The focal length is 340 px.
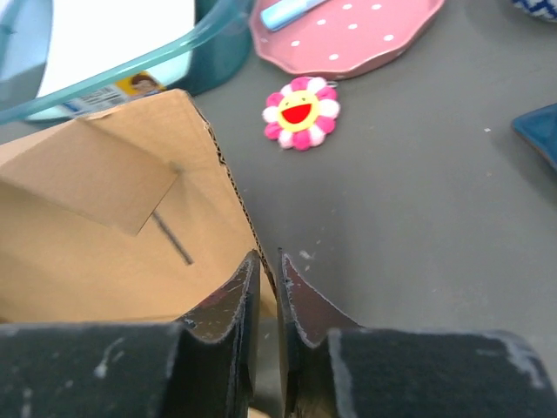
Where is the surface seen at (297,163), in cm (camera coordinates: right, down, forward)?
(1.7, -4.4, 31.1)

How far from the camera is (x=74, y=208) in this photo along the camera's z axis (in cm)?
15.6

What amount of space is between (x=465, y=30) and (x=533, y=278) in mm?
218

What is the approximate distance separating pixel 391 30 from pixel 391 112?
0.086 m

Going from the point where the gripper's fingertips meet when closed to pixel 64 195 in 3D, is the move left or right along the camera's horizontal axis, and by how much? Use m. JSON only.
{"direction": "left", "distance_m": 0.094}

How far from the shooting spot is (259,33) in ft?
1.187

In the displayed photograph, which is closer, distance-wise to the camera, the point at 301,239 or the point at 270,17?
the point at 301,239

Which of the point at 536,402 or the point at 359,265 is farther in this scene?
the point at 359,265

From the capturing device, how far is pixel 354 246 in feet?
0.870

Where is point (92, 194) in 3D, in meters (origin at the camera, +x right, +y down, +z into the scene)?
(-0.089, -0.008, 0.162)

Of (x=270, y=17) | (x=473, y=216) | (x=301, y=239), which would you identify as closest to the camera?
(x=473, y=216)

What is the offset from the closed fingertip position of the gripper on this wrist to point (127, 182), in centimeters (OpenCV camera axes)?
(-7.4, -3.5, 2.6)

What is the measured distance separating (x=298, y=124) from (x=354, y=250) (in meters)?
0.123

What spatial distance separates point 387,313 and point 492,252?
3.22 inches

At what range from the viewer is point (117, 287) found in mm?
275

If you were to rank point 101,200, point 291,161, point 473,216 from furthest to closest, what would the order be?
1. point 291,161
2. point 473,216
3. point 101,200

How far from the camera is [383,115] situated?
29.7cm

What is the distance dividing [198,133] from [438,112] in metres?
0.208

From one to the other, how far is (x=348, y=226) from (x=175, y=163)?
147mm

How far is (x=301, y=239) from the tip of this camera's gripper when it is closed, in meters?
0.136

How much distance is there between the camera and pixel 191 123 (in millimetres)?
167

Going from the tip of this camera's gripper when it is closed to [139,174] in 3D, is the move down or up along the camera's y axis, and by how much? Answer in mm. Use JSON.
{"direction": "up", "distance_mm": 40}

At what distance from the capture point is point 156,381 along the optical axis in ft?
0.098

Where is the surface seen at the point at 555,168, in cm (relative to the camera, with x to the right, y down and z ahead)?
(17.4, -2.7, 21.1)

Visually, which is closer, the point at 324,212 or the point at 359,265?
the point at 359,265

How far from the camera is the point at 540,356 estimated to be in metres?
0.200

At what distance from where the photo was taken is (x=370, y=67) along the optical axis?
0.309 m
